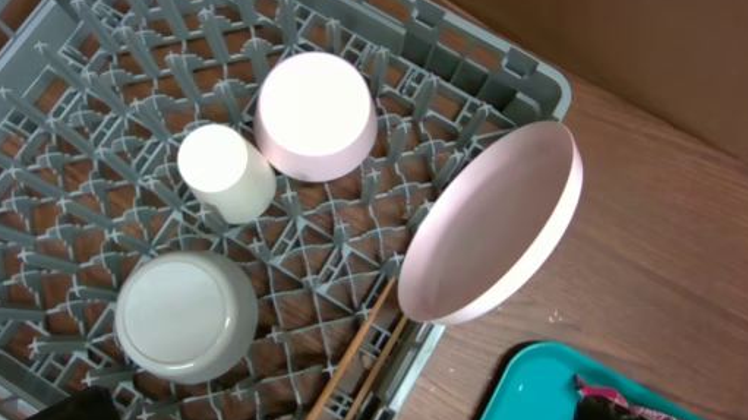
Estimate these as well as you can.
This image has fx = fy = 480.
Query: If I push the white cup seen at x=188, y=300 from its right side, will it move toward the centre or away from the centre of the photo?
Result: away from the centre
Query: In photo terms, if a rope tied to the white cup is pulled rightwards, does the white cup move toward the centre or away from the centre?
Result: toward the centre
